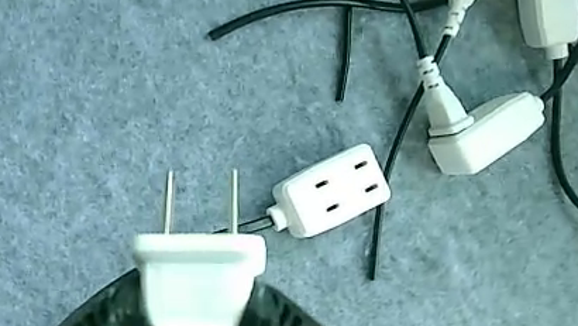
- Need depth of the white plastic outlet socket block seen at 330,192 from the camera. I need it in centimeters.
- 28.7cm.
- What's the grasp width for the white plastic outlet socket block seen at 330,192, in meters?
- 0.030m.
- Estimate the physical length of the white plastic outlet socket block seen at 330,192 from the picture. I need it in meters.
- 0.056m.
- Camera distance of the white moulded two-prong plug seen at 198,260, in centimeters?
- 12.1cm.
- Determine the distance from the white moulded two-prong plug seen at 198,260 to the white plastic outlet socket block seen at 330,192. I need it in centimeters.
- 17.4cm.
